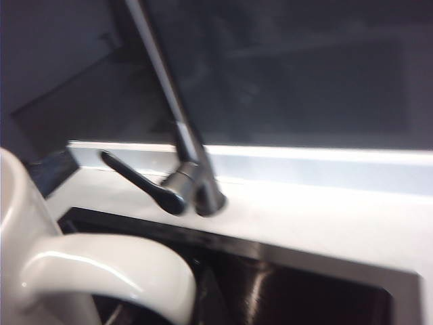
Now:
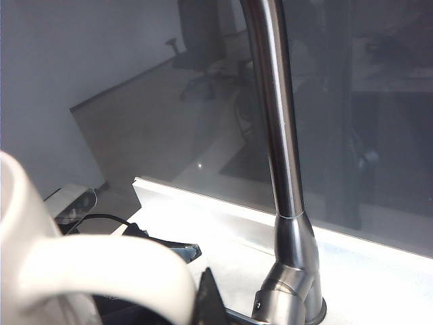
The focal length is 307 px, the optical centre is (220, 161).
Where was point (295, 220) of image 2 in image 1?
[182, 124]
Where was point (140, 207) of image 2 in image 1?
[76, 167]
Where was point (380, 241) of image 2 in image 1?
[257, 146]
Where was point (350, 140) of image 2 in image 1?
[219, 67]
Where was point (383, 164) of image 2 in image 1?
[243, 81]
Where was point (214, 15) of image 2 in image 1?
out of view
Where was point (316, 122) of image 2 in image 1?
[195, 57]
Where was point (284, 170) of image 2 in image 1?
[164, 83]
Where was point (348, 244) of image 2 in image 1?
[237, 153]
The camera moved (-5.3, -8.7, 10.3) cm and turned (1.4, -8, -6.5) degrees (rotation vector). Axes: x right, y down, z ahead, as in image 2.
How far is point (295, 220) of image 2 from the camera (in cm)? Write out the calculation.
Match in image 1: (182, 124)
Lens distortion: small
Corrected for the turn = (182, 124) rotated by (-1.4, 8, 6.5) degrees = (229, 130)
Parallax in y = 130 - 220 = -90 px
Pixels from centre = 130 - 161 = -31 px
Depth = (focal length * move down - pixels from centre * move ahead) / parallax = (307 * (-8.7) - (-31) * 10.3) / (-90) = (-2670.9 - (-319.3)) / (-90) = -2351.6 / (-90) = 26.1 cm
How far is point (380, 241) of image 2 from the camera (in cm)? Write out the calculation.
Match in image 1: (257, 146)
Lens distortion: small
Corrected for the turn = (257, 146) rotated by (-1.4, 8, 6.5) degrees = (302, 160)
Parallax in y = 160 - 241 = -81 px
Pixels from centre = 160 - 161 = -1 px
Depth = (focal length * move down - pixels from centre * move ahead) / parallax = (307 * (-8.7) - (-1) * 10.3) / (-81) = (-2670.9 - (-10.3)) / (-81) = -2660.6 / (-81) = 32.8 cm
